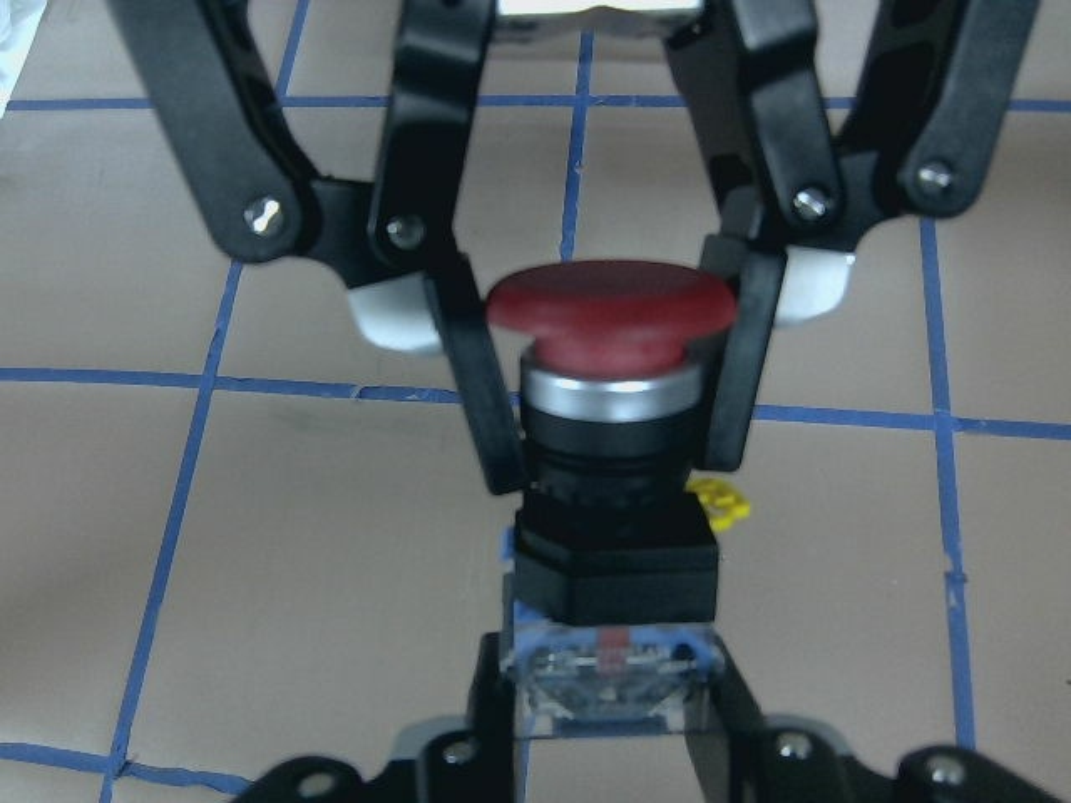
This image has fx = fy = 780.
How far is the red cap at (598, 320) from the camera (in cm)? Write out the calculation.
Physical size ≈ 3.8 cm
Edge pixels: (491, 320), (732, 320)
Size in pixels = 732 - 491 = 241 px
Distance = focal length · physical size / size in pixels = 780 · 3.8 / 241 = 12.3 cm
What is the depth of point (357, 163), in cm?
58.1
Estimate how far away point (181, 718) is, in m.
0.459
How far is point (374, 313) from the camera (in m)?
0.122
